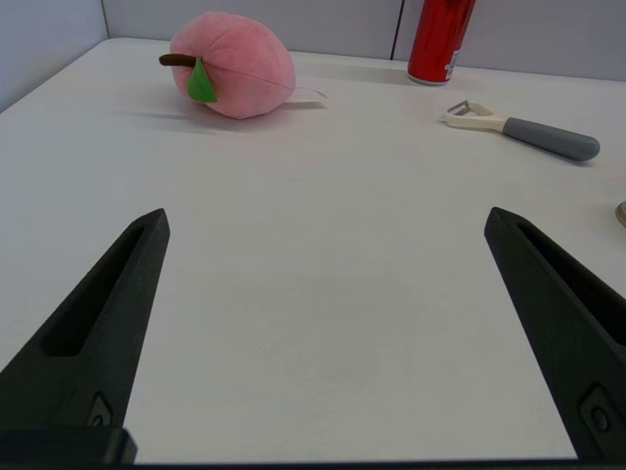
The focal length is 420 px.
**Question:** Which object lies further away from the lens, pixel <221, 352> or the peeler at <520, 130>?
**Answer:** That would be the peeler at <520, 130>.

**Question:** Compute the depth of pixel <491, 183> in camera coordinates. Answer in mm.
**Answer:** Close to 372 mm.

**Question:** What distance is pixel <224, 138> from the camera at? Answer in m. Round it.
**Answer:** 0.39 m or so.

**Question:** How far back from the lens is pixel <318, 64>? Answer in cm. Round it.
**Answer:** Depth: 59 cm.

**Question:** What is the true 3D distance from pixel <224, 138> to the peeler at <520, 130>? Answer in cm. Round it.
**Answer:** Somewhere around 30 cm.

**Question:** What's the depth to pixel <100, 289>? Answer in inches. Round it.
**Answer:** Close to 3 in.

